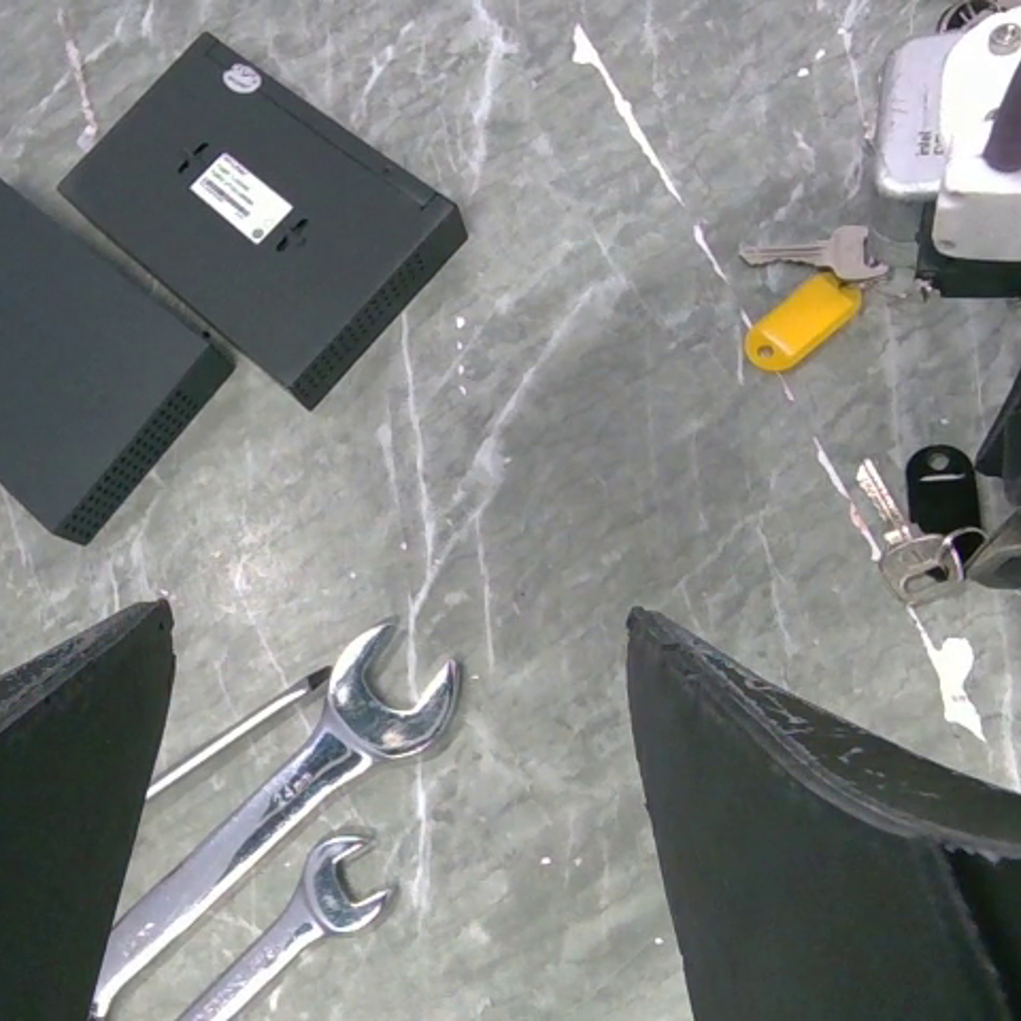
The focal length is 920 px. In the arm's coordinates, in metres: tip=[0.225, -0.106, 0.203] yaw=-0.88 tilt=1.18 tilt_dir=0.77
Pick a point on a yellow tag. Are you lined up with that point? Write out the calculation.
Yellow tag: at (822, 307)
Spot straight below the gripper: (519, 715)
Error right in the image ≈ 0.116 m
Error up in the image ≈ 0.148 m
Image right, in the arm's axes = (cos(yaw), sin(yaw)) = (cos(-0.88), sin(-0.88)) = (0.637, -0.771)
Image up, in the arm's axes = (-sin(yaw), cos(yaw)) = (0.771, 0.637)
Move = error right × image right + error up × image up = 0.116 × (0.637, -0.771) + 0.148 × (0.771, 0.637) = (0.188, 0.005) m
Goal = tip + move = (0.225, -0.106) + (0.188, 0.005) = (0.413, -0.101) m
Length of the move = √(0.188² + 0.005²) = 0.188 m
Lined up (within 0.02 m)? 0.188 ≥ 0.02, so no
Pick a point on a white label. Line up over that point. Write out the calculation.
White label: at (226, 186)
Spot straight below the gripper: (519, 715)
Error right in the image ≈ -0.119 m
Error up in the image ≈ 0.218 m
Image right, in the arm's axes = (cos(yaw), sin(yaw)) = (cos(-0.88), sin(-0.88)) = (0.637, -0.771)
Image up, in the arm's axes = (-sin(yaw), cos(yaw)) = (0.771, 0.637)
Move = error right × image right + error up × image up = -0.119 × (0.637, -0.771) + 0.218 × (0.771, 0.637) = (0.092, 0.231) m
Goal = tip + move = (0.225, -0.106) + (0.092, 0.231) = (0.317, 0.125) m
Length of the move = √(0.092² + 0.231²) = 0.249 m
Lined up before the move (within 0.02 m)? 0.249 ≥ 0.02, so no
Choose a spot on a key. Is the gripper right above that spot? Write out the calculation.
Key: at (839, 254)
Spot straight below the gripper: (519, 715)
Error right in the image ≈ 0.125 m
Error up in the image ≈ 0.170 m
Image right, in the arm's axes = (cos(yaw), sin(yaw)) = (cos(-0.88), sin(-0.88)) = (0.637, -0.771)
Image up, in the arm's axes = (-sin(yaw), cos(yaw)) = (0.771, 0.637)
Move = error right × image right + error up × image up = 0.125 × (0.637, -0.771) + 0.170 × (0.771, 0.637) = (0.211, 0.012) m
Goal = tip + move = (0.225, -0.106) + (0.211, 0.012) = (0.436, -0.094) m
Length of the move = √(0.211² + 0.012²) = 0.211 m
Lined up (within 0.02 m)? 0.211 ≥ 0.02, so no
